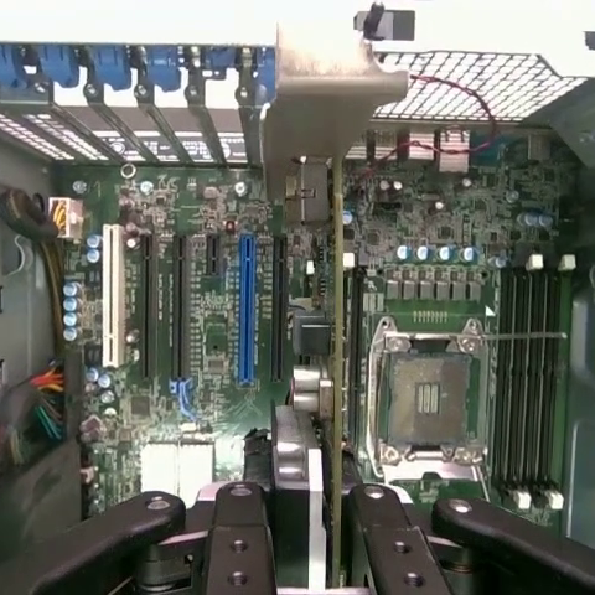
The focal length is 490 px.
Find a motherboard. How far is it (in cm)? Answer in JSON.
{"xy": [195, 288], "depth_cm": 30.6}
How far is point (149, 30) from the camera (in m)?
0.152
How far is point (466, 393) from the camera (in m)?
0.309
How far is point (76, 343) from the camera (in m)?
0.305
